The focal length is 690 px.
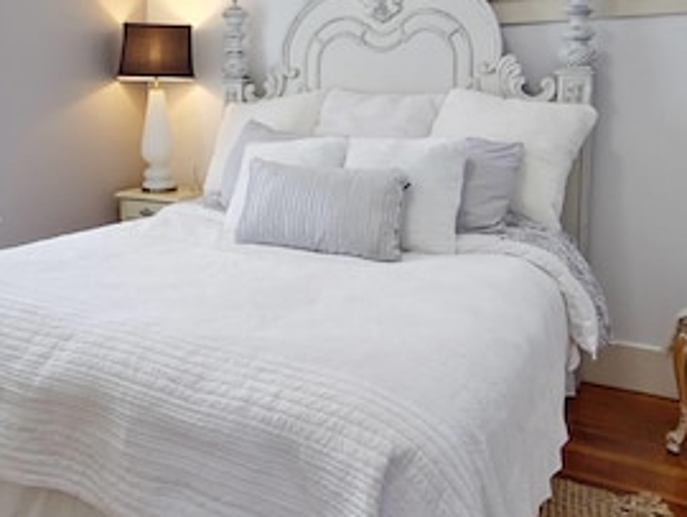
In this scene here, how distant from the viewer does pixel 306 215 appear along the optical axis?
214 cm

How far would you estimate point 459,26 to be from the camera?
9.45 feet

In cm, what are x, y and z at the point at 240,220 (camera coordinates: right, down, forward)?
(-35, -13, 222)

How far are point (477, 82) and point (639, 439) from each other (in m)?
1.37

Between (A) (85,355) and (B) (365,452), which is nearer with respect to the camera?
(B) (365,452)

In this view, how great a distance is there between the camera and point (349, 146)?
245cm

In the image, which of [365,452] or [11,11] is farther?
[11,11]

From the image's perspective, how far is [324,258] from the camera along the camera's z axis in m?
2.06

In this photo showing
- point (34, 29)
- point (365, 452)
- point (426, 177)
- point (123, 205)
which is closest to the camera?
point (365, 452)

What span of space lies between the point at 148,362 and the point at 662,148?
226 cm

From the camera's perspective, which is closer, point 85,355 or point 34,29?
point 85,355

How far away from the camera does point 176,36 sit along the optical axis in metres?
3.26

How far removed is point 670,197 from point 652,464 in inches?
38.1

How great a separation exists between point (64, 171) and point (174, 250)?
1.40m

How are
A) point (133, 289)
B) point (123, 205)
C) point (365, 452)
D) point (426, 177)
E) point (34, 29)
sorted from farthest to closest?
point (123, 205), point (34, 29), point (426, 177), point (133, 289), point (365, 452)

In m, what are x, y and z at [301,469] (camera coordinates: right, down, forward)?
(-0.08, 0.32, 1.15)

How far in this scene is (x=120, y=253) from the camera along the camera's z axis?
195 cm

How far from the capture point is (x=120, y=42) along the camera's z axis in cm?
335

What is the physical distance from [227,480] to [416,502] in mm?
315

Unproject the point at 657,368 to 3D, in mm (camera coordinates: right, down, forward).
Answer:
(1116, 371, 3033)

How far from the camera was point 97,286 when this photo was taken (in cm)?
161

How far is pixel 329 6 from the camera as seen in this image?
3087mm

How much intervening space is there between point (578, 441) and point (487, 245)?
82 cm
